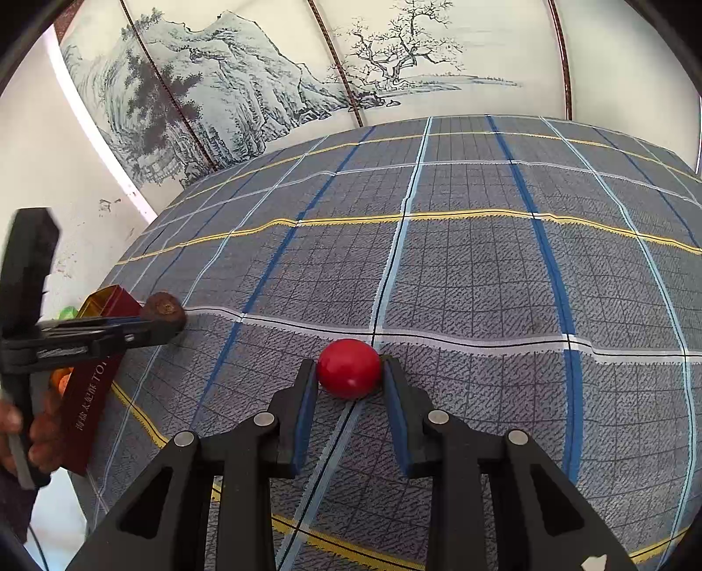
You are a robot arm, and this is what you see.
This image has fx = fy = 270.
Q: which one is more distant the painted screen at column 263, row 88 or the red round fruit at column 349, row 368
A: the painted screen
Q: Please tell me the depth of the spot at pixel column 552, row 236 as seen from the camera.
A: roughly 14.6 centimetres
Q: Along the viewing direction, how far away is the spot at pixel column 347, row 481?
A: roughly 10.0 centimetres
